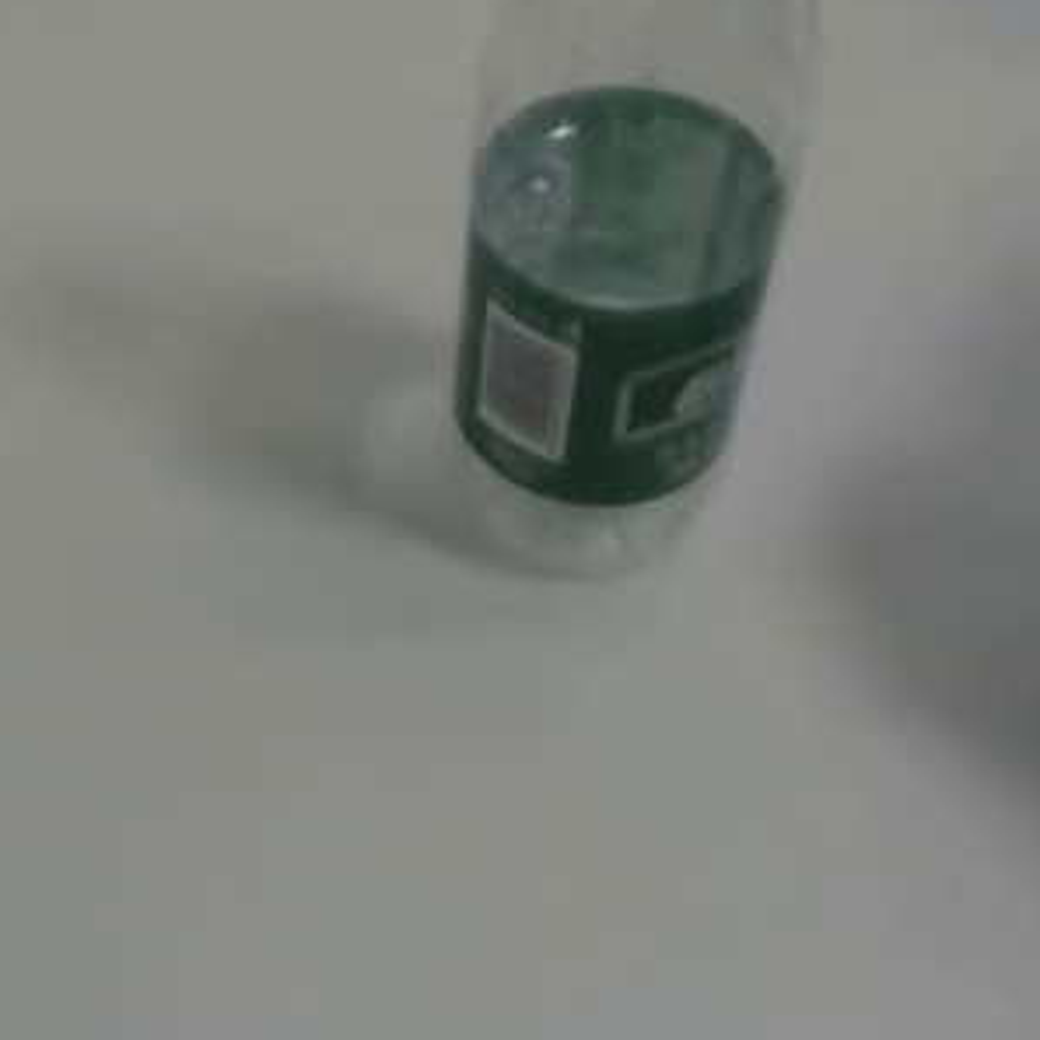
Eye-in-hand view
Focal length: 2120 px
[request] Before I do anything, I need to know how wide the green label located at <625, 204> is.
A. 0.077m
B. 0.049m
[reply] B
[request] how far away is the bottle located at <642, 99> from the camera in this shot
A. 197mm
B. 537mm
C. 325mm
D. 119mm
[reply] C
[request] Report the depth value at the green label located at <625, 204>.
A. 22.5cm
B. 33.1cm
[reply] B
